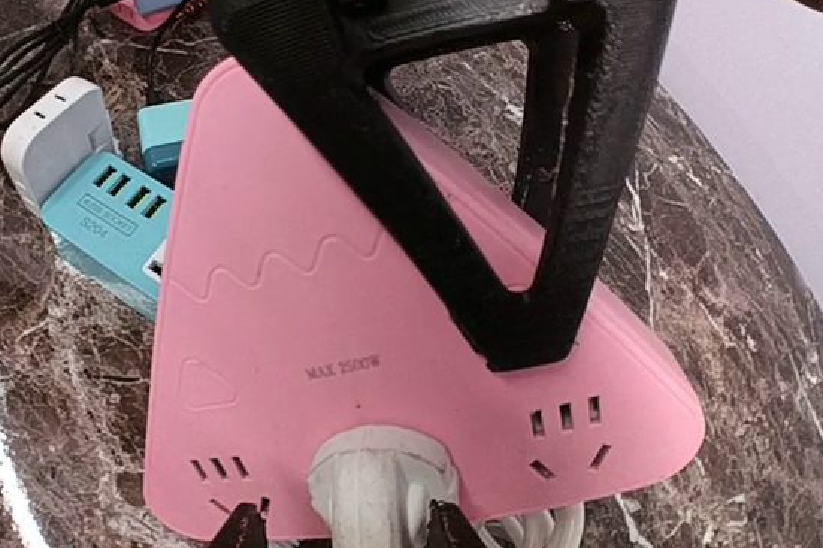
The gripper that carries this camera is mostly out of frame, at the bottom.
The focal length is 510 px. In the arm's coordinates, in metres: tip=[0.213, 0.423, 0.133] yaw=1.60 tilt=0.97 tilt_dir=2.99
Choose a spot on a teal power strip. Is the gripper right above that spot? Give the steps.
Teal power strip: pixel (106, 217)
Where the gripper would land: (347, 526)
Error right in the image ≈ -0.088 m
Error up in the image ≈ 0.121 m
Image right, in the arm's axes = (cos(yaw), sin(yaw)) = (cos(1.60), sin(1.60)) = (-0.029, 1.000)
Image up, in the arm's axes = (-sin(yaw), cos(yaw)) = (-1.000, -0.029)
Move = error right × image right + error up × image up = -0.088 × (-0.029, 1.000) + 0.121 × (-1.000, -0.029) = (-0.118, -0.092) m
Goal = tip + move = (0.213, 0.423) + (-0.118, -0.092) = (0.095, 0.331) m
Length of the move = √((-0.118)² + (-0.092)²) = 0.150 m
Lined up (within 0.02 m)? 0.150 ≥ 0.02, so no
